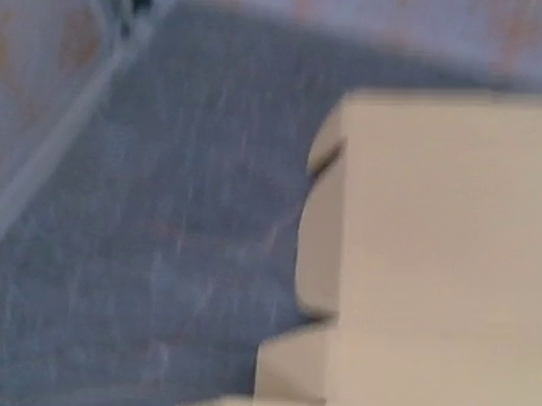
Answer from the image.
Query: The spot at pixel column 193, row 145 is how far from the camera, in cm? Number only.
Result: 38.2
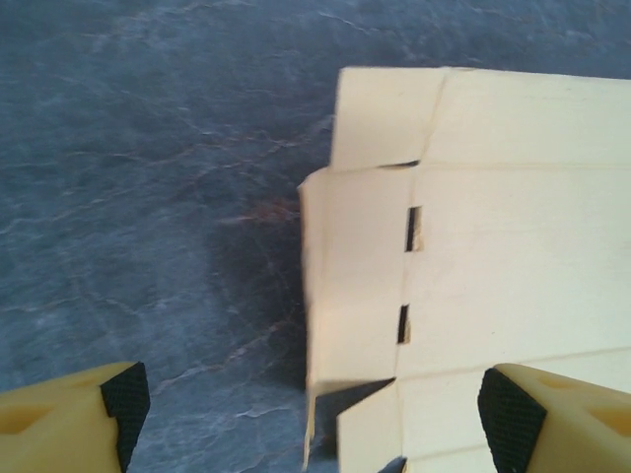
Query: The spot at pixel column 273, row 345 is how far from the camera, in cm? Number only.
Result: 16.5
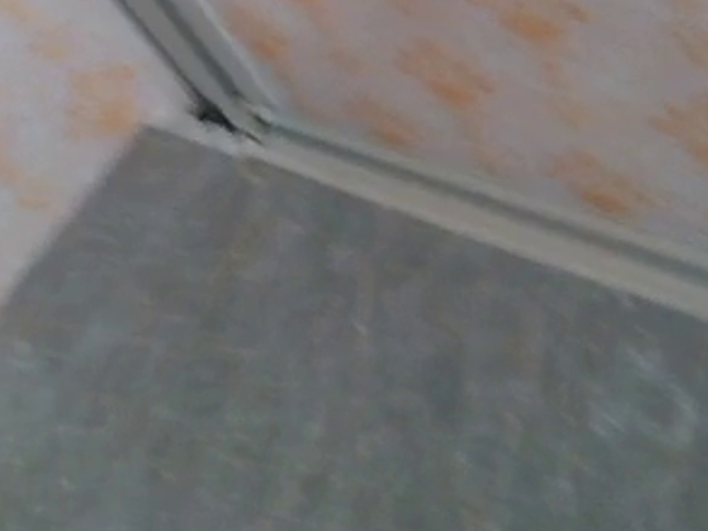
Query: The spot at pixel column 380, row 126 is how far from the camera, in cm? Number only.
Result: 55.5
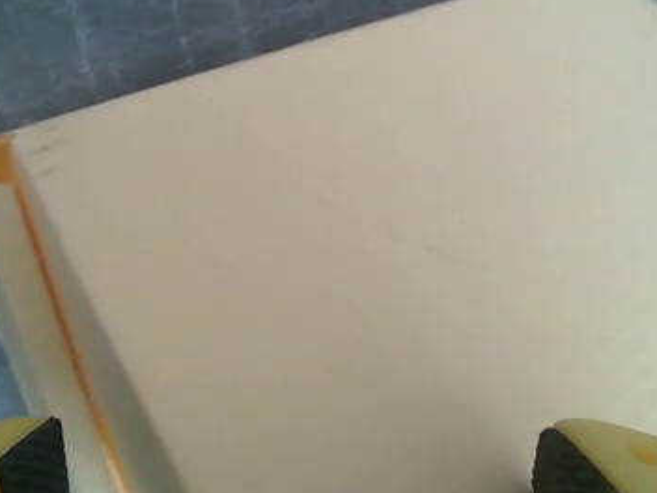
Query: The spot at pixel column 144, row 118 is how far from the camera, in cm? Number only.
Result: 11.1
